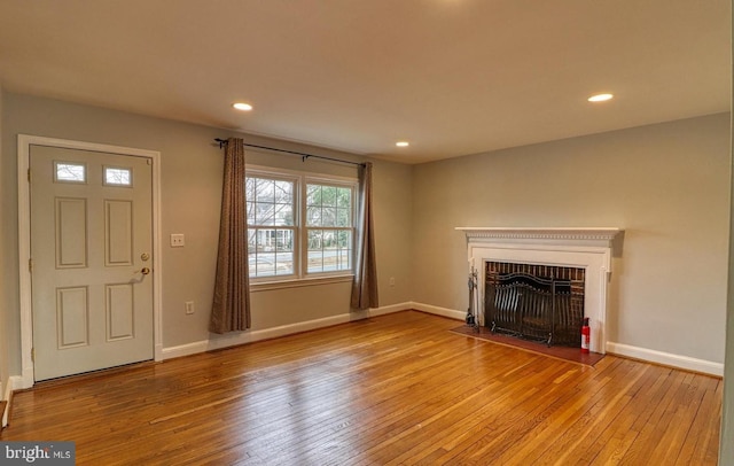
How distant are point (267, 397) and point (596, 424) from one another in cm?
233

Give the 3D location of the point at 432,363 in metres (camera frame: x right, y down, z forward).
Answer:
(0.64, 1.26, 3.62)

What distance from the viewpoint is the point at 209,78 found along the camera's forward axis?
2.63 metres

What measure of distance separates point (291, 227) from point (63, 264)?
2219mm

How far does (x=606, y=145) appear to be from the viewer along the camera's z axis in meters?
3.95

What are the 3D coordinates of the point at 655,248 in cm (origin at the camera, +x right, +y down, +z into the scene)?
(280, 15, 364)

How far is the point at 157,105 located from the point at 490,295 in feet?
14.0

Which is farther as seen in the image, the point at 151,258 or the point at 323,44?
the point at 151,258

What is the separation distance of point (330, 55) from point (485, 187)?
332 cm

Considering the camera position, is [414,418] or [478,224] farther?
[478,224]

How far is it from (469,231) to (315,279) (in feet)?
7.05

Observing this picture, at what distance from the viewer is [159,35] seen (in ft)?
6.70

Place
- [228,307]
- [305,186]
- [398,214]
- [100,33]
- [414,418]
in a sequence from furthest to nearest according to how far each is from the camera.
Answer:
[398,214], [305,186], [228,307], [414,418], [100,33]

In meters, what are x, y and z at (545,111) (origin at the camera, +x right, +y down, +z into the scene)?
(1.57, -1.06, 3.29)

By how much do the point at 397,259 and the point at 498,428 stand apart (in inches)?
138

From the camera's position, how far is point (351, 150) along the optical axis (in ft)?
16.5

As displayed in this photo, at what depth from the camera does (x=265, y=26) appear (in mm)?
1961

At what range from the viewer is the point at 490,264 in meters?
4.93

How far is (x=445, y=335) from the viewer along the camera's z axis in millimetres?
4555

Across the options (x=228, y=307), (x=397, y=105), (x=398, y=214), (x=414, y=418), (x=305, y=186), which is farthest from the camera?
(x=398, y=214)

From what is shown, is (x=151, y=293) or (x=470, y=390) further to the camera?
(x=151, y=293)

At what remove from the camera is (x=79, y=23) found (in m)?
1.94

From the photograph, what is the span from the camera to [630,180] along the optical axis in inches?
149
